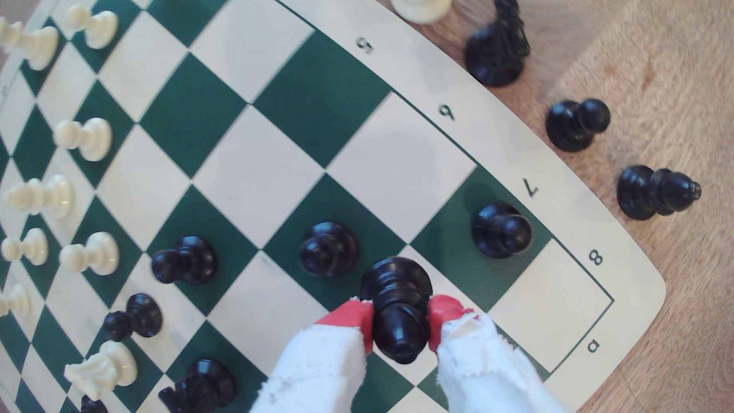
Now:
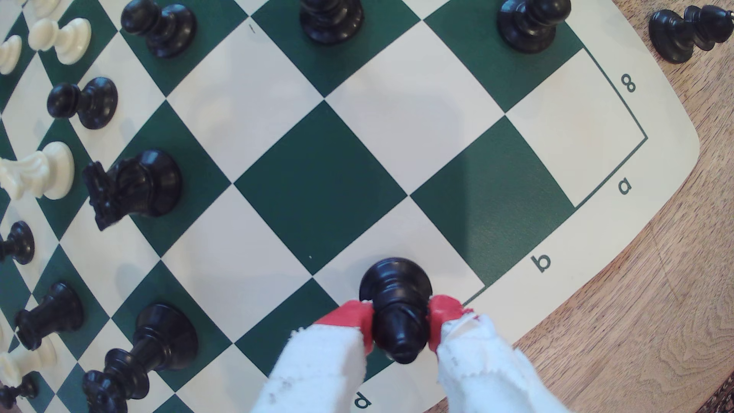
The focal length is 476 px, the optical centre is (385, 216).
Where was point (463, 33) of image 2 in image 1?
[444, 250]
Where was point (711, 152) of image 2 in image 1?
[679, 287]
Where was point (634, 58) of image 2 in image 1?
[601, 232]
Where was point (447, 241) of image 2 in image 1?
out of view
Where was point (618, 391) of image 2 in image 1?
out of view
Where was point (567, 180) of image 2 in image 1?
[541, 355]
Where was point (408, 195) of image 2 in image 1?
[413, 386]
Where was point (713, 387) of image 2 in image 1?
out of view
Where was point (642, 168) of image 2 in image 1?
[609, 327]
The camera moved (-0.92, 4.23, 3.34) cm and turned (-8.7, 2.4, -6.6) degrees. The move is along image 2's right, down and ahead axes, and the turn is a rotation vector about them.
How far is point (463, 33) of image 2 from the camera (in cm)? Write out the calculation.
In image 1: (444, 250)
Lens distortion: too large to triangulate
Estimated depth ~ 12.6 cm
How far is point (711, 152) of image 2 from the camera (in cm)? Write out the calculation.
In image 1: (679, 287)
Lens distortion: too large to triangulate
Estimated depth ~ 13.1 cm
